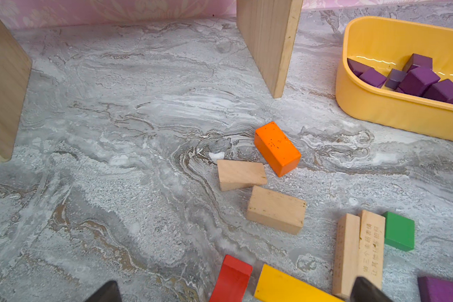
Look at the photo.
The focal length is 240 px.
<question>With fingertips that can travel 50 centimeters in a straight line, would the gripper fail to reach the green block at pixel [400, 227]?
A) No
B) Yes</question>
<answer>A) No</answer>
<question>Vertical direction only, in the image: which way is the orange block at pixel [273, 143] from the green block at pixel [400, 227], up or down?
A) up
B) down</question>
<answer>A) up</answer>
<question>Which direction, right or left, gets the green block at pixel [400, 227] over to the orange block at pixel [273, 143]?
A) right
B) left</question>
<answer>B) left</answer>
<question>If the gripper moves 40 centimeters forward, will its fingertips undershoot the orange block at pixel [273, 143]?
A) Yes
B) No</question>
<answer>B) No</answer>
